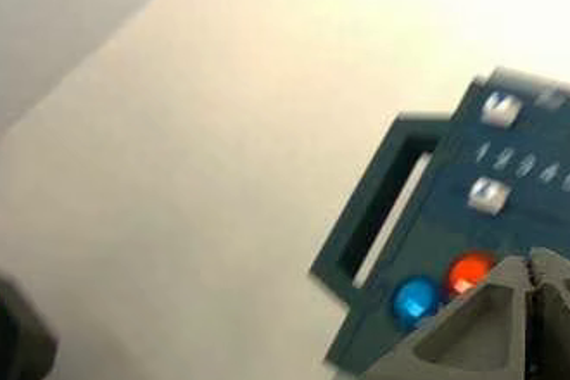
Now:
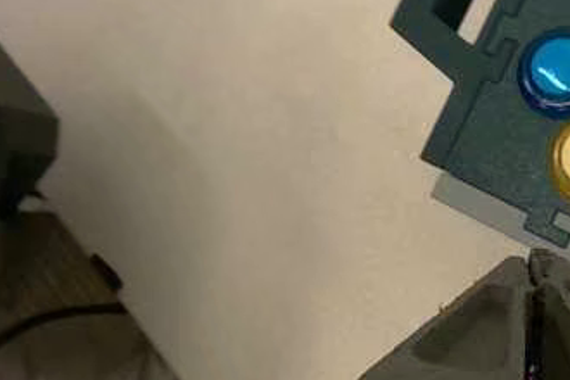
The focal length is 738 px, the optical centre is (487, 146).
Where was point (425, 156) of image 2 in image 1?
[327, 359]
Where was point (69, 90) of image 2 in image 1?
[48, 325]
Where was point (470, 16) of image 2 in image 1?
[363, 268]
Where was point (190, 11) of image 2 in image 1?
[157, 263]
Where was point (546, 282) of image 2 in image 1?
on the gripper
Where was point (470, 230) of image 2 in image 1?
out of view
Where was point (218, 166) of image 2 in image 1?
out of view
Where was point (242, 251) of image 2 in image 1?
out of view
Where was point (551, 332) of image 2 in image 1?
on the gripper
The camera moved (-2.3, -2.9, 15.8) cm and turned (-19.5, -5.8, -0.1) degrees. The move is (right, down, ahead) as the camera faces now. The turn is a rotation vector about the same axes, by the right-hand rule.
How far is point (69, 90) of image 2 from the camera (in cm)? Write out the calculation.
Match in image 1: (48, 325)
Lens distortion: small
With the camera's turn undone = (48, 325) rotated by (19.5, 5.8, 0.1) degrees = (152, 67)
Shift in x = 152 - 69 = 83 px
Pixels from centre = 152 - 487 = -335 px
Depth = (focal length * move right - pixels from centre * move ahead) / shift = (738 * (-2.3) - (-335) * 15.8) / 83 = (-1697.4 - (-5293)) / 83 = 3595.6 / 83 = 43.3 cm
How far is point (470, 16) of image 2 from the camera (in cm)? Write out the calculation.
Match in image 1: (363, 268)
Lens distortion: small
With the camera's turn undone = (363, 268) rotated by (19.5, 5.8, 0.1) degrees = (439, 14)
Shift in x = 439 - 470 = -31 px
Pixels from centre = 439 - 487 = -48 px
Depth = (focal length * move right - pixels from centre * move ahead) / shift = (738 * (-2.3) - (-48) * 15.8) / (-31) = (-1697.4 - (-758.4)) / (-31) = -939 / (-31) = 30.3 cm
